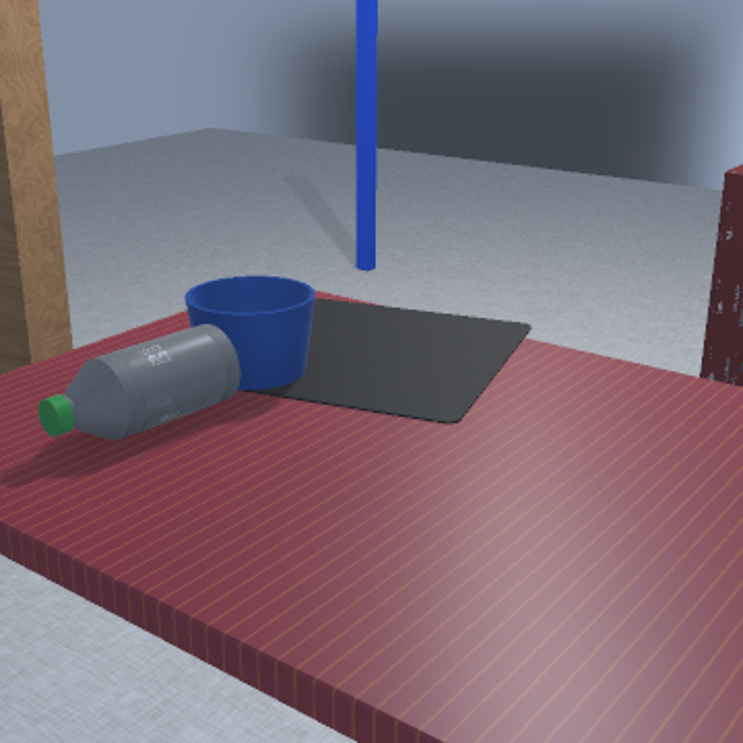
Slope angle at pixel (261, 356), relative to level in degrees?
82

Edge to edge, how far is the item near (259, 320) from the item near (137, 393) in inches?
0.3

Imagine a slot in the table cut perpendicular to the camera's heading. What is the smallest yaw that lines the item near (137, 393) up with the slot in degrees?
48

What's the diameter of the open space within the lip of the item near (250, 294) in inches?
4.3

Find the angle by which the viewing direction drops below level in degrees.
21

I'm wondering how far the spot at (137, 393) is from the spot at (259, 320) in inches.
5.4

